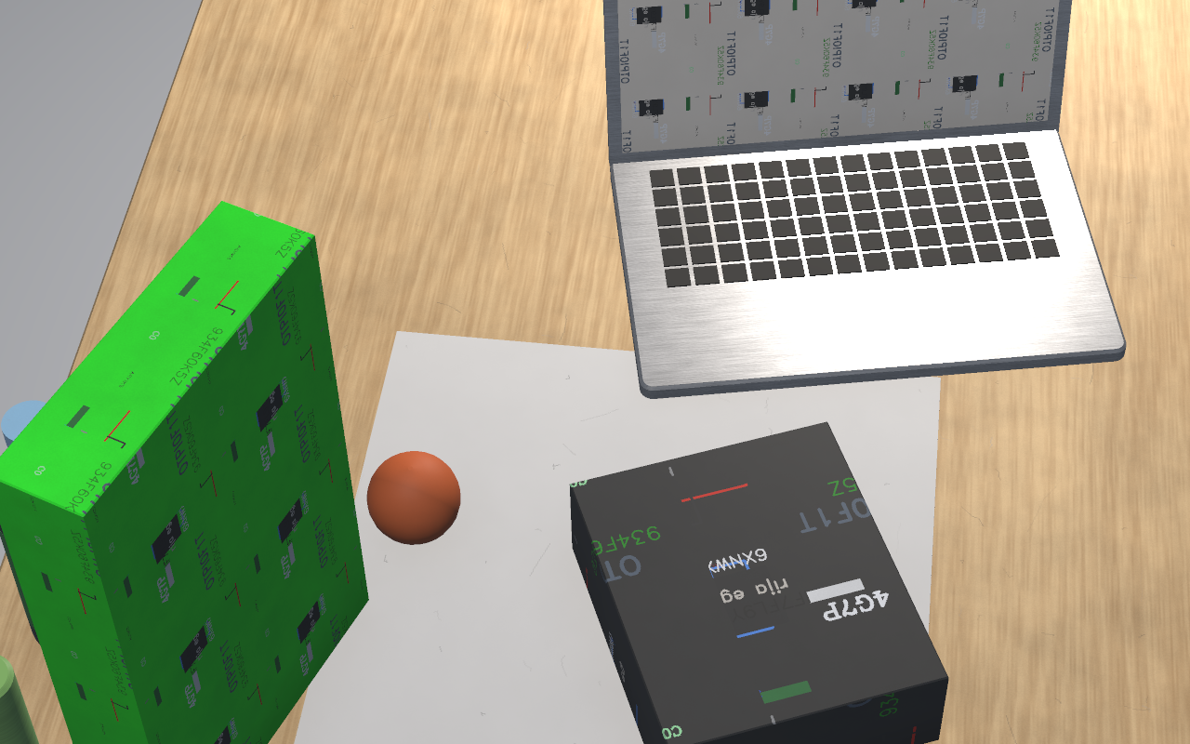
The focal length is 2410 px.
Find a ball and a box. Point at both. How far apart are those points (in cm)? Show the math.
Ball: at (414, 498), depth: about 143.3 cm
Box: at (756, 600), depth: about 136.3 cm
Gap in the image plane: about 20.6 cm
Depth gap = 143.3 - 136.3 = 7.0 cm
Straight-line distance = sqrt(gap in the image plane^2 + depth gap^2) = sqrt(20.6^2 + 7.0^2) = 21.8 cm
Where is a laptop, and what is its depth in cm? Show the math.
Position in the image: (847, 192)
Opposite edges: (614, 200), (1069, 163)
Size in the image = sqrt((1069 - 614)^2 + (200 - 163)^2) = 457 px
Real size: about 31.6 cm
Depth = focal length * real size / size in the image = 2410 * 31.6 / 457 = 166.6 cm
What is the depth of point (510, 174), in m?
1.687
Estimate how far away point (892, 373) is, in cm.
154.7
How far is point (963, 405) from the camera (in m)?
1.540
